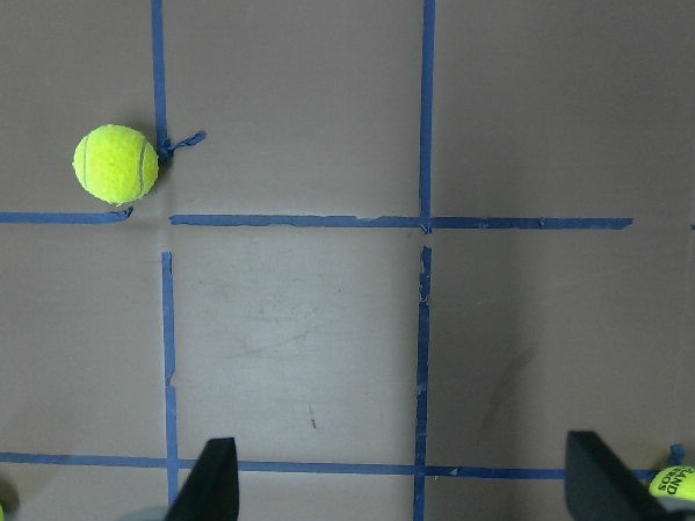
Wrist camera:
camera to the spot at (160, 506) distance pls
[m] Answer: ~0.541 m
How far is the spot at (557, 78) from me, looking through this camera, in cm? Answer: ~46.4 cm
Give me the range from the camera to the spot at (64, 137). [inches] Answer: ~19.5 in
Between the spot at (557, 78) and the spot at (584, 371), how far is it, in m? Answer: ~0.268 m
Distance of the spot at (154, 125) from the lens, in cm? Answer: ~48.9 cm
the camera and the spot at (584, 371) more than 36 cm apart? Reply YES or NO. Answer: YES
